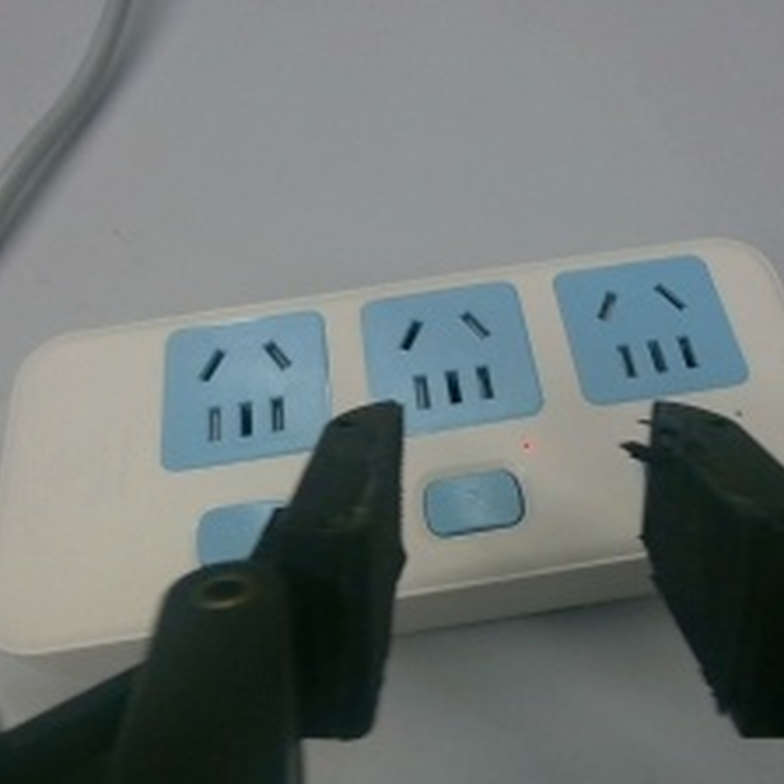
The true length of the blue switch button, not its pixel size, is 1.8 centimetres.
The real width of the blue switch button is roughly 1.1 centimetres.
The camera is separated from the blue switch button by 14.1 centimetres.
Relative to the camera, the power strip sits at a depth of 14.3 centimetres.
